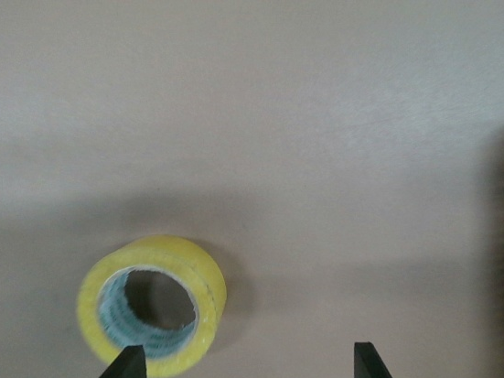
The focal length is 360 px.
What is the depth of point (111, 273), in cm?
27.2
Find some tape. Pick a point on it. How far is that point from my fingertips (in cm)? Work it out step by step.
Where the fingertips would meet: pixel (250, 350), depth ≈ 16.4 cm
Tape: pixel (110, 324), depth ≈ 28.9 cm
Ahead = object depth − fingertip depth = 28.9 − 16.4 = 12.5 cm
Right of the fingertips ≈ -12.4 cm
Down from the fingertips ≈ 2.5 cm
Total distance = √(ahead² + right² + down²) = √(12.5² + (-12.4)² + 2.5²) = 17.8 cm
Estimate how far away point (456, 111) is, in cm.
29.1
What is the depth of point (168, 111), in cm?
29.5
